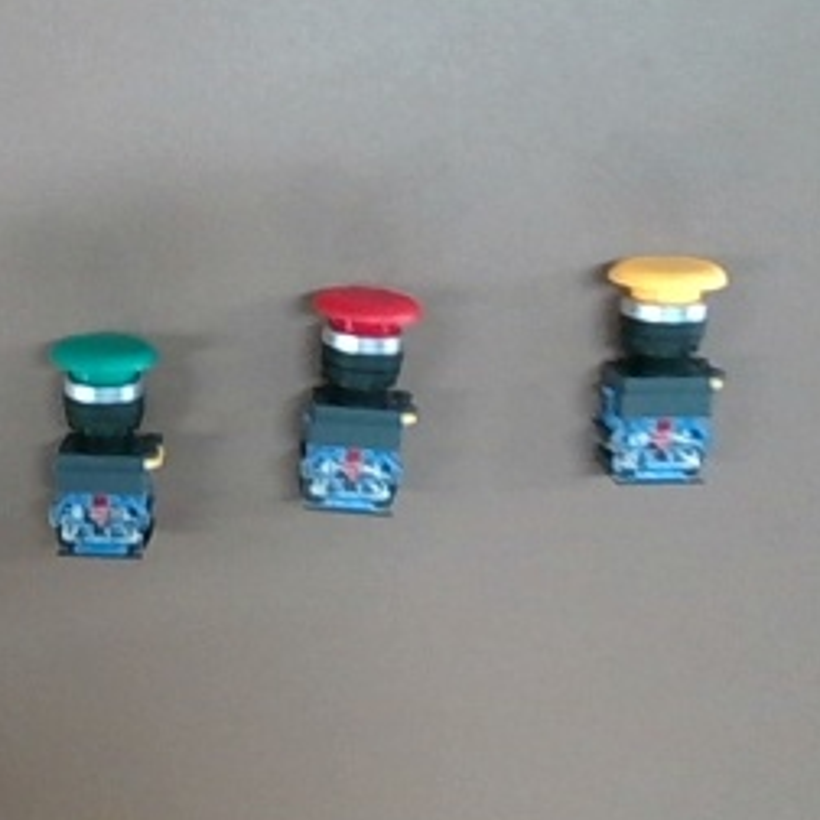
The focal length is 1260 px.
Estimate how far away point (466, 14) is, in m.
0.429
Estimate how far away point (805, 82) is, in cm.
43.3
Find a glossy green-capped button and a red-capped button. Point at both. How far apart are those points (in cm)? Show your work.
Glossy green-capped button: pixel (92, 359), depth ≈ 44.2 cm
Red-capped button: pixel (353, 310), depth ≈ 43.6 cm
Offset across the image ≈ 9.2 cm
Depth offset = 44.2 − 43.6 = 0.6 cm
Total distance = √(offset across the image² + depth offset²) = √(9.2² + 0.6²) = 9.2 cm
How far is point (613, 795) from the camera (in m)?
0.518
